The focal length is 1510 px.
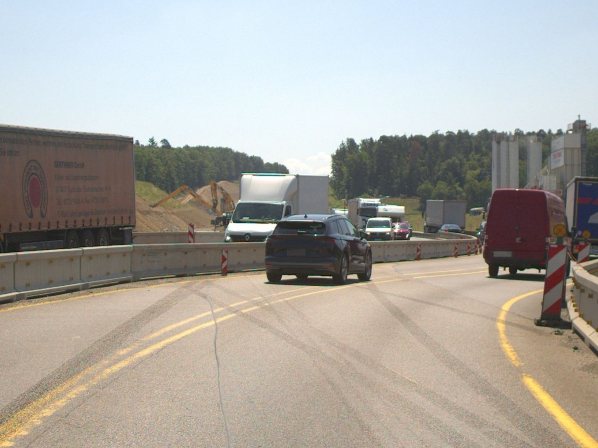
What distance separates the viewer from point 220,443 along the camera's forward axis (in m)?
10.2

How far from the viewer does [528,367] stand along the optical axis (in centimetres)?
1585

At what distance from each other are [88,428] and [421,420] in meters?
2.59

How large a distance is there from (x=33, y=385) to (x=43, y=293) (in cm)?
1265

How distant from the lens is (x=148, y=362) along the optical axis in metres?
15.5

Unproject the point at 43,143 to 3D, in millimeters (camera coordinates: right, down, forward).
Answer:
(-7140, -2246, 42153)

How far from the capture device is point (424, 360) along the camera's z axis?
16.5 m

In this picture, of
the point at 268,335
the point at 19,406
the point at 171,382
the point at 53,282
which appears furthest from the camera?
the point at 53,282

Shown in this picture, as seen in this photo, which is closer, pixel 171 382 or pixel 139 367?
pixel 171 382

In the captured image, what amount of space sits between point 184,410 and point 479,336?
8.87m

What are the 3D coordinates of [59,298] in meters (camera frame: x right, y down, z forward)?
(-4.23, 1.32, 26.65)

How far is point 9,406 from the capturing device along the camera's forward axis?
38.9ft

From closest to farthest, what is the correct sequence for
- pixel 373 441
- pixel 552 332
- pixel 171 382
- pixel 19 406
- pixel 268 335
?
pixel 373 441, pixel 19 406, pixel 171 382, pixel 268 335, pixel 552 332

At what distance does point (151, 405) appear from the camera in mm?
12033

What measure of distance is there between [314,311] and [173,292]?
5.23m

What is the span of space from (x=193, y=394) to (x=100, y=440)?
8.93ft

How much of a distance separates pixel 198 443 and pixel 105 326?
1006 centimetres

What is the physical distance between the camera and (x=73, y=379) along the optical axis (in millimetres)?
13839

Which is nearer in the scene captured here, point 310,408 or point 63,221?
point 310,408

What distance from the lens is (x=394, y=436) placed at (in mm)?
10632

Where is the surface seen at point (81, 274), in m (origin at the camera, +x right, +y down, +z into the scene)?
(-4.09, 0.93, 28.38)

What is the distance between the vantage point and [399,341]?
18.8 metres
